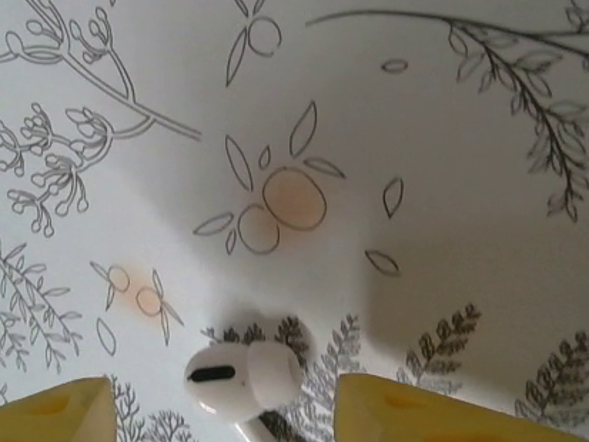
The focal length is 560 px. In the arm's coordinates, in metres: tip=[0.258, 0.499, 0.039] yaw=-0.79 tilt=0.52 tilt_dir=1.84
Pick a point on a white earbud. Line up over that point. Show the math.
White earbud: at (237, 381)
Spot straight below the gripper: (266, 352)
Offset right in the image ≈ -0.005 m
Offset up in the image ≈ -0.006 m
Image right, in the arm's axes = (cos(yaw), sin(yaw)) = (cos(-0.79), sin(-0.79)) = (0.704, -0.710)
Image up, in the arm's axes = (-sin(yaw), cos(yaw)) = (0.710, 0.704)
Move = offset right × image right + offset up × image up = -0.005 × (0.704, -0.710) + (-0.006) × (0.710, 0.704) = (-0.008, -0.001) m
Goal = tip + move = (0.258, 0.499) + (-0.008, -0.001) = (0.250, 0.498) m
Distance to move = √((-0.008)² + (-0.001)²) = 0.008 m
Lined up already (within 0.02 m)? 0.008 < 0.02, so yes
